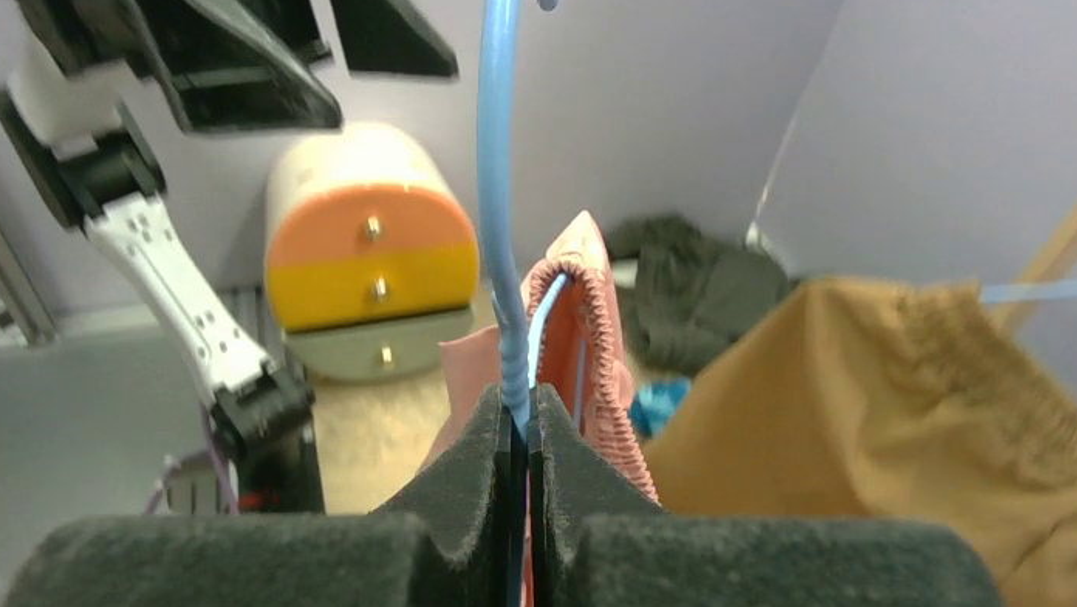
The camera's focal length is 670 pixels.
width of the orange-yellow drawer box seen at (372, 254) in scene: 7.7 inches
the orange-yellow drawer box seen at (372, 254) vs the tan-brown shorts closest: The tan-brown shorts
